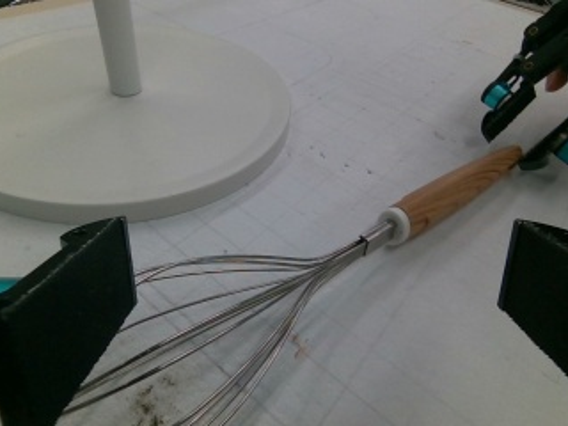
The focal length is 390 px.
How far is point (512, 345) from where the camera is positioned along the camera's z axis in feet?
0.529

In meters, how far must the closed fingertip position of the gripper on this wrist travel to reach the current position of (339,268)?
0.066

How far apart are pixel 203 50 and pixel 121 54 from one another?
0.278 ft

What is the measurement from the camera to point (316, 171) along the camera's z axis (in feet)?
0.743

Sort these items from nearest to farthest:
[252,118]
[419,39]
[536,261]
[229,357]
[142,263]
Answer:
[536,261]
[229,357]
[142,263]
[252,118]
[419,39]

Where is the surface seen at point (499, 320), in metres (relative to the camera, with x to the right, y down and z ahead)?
(0.094, 0.047, 0.169)

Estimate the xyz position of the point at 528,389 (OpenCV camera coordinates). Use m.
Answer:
(0.094, 0.068, 0.149)

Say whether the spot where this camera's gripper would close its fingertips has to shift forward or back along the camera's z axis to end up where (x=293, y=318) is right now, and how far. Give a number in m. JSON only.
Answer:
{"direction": "forward", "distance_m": 0.044}

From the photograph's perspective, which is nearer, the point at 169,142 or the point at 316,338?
the point at 316,338

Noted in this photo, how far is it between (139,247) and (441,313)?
0.448 ft

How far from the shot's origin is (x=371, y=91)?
1.006ft

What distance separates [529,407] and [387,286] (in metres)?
0.067

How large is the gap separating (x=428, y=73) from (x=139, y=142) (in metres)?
0.263

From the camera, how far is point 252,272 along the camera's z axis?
0.171m

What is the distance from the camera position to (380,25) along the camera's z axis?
41.7 cm

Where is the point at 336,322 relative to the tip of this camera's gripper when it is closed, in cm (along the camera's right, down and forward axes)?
(1.3, 3.7, 4.5)

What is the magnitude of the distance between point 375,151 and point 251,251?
11.6cm

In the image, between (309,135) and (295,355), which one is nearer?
(295,355)

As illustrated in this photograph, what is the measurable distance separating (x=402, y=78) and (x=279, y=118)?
0.480ft

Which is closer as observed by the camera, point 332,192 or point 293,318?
point 293,318

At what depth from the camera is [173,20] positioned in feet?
1.174

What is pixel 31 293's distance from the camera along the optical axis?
0.060m

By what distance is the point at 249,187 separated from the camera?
0.687 feet

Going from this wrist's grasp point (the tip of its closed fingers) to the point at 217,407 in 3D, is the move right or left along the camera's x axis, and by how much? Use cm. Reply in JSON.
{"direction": "left", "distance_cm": 3.1}

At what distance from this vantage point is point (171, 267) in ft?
0.548

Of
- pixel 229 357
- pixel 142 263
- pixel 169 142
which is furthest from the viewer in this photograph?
pixel 169 142

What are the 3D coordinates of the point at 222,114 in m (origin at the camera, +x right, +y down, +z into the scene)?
(-0.038, -0.061, 0.237)
